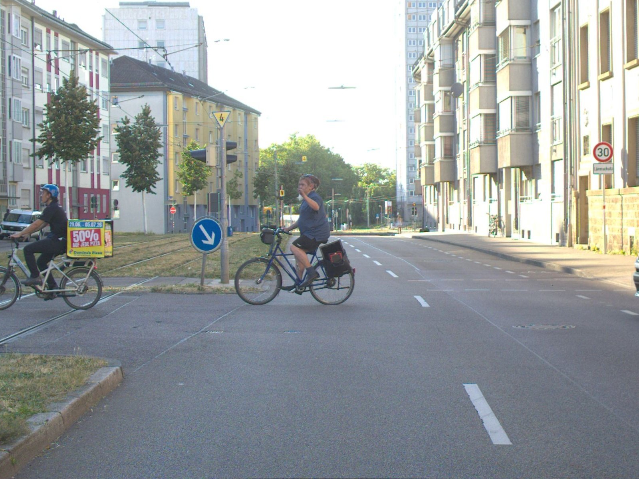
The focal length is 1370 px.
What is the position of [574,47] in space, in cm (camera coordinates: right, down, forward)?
(867, -647, 4639)

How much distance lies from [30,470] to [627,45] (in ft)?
112

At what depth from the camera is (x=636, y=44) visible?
126 ft

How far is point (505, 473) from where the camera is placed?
7924 mm

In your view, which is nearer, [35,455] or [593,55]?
[35,455]

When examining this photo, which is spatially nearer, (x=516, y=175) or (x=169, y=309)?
(x=169, y=309)

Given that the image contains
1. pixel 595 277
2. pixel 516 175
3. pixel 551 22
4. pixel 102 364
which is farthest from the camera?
pixel 516 175

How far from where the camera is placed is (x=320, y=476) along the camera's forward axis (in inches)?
308

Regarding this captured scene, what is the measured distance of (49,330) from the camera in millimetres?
16310

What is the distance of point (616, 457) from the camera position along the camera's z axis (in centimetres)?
849

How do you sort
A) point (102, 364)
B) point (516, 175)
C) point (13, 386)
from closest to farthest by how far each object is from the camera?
point (13, 386) < point (102, 364) < point (516, 175)

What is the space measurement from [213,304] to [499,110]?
143 ft

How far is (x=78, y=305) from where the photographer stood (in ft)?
67.3

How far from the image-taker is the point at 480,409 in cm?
1048

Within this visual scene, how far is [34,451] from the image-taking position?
798 cm

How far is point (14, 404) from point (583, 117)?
124 ft

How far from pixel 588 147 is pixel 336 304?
84.3ft

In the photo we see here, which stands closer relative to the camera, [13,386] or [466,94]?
[13,386]

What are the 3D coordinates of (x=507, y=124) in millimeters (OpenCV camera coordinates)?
(8654, -5274, 63145)

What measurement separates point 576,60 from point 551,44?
6.76 m

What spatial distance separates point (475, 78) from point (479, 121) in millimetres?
3524

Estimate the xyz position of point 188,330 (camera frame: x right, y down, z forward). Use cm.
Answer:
(-160, 110, 1674)

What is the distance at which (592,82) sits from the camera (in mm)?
44777
